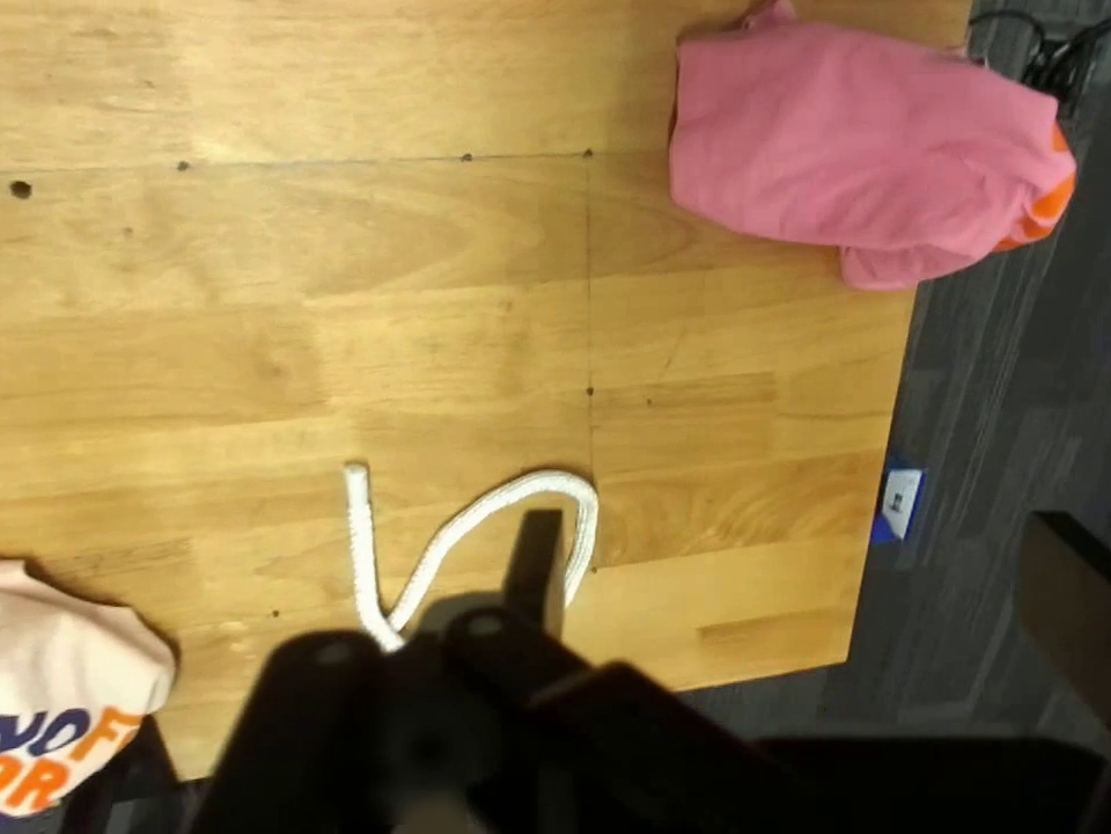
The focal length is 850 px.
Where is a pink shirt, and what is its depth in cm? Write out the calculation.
Location: (851, 150)
Edges: (675, 98), (1058, 219)
Span in pixels = sqrt((1058 - 675)^2 + (219 - 98)^2) = 402 px
Physical span ≈ 21.0 cm
Distance from the camera = focal length * physical span / span in pixels = 850 * 21.0 / 402 = 44.4 cm
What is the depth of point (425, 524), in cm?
58.0
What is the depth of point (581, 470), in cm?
58.9
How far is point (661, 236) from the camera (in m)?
0.519
